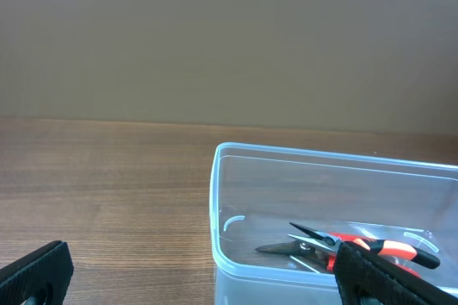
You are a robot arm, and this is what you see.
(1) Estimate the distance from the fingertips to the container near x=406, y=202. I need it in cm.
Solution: 38.2 cm
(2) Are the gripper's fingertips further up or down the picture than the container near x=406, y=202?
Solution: down
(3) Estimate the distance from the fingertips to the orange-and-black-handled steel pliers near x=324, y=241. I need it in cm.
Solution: 27.9 cm
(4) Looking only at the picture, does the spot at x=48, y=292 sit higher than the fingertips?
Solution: no
